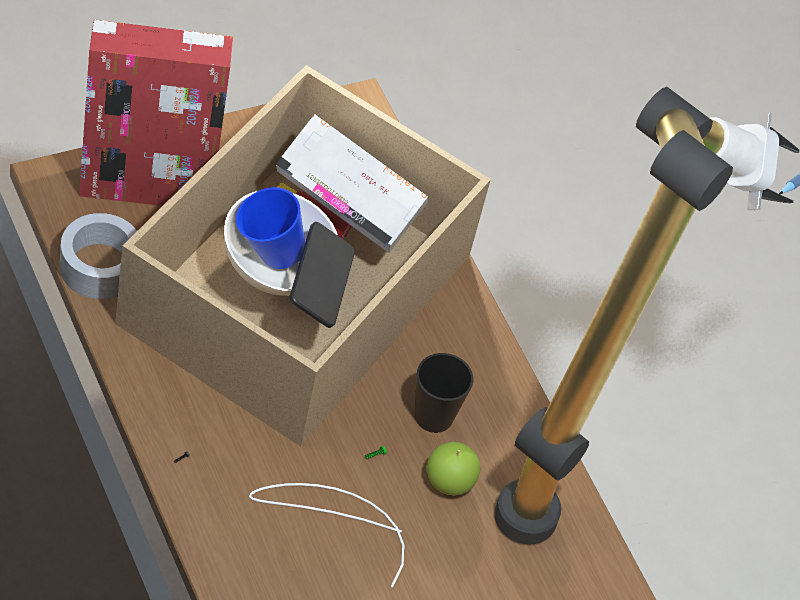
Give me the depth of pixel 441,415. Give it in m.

about 3.22 m

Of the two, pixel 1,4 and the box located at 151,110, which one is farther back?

pixel 1,4

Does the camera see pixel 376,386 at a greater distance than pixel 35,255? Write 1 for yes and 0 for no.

0

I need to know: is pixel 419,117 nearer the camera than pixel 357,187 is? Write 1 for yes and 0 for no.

0

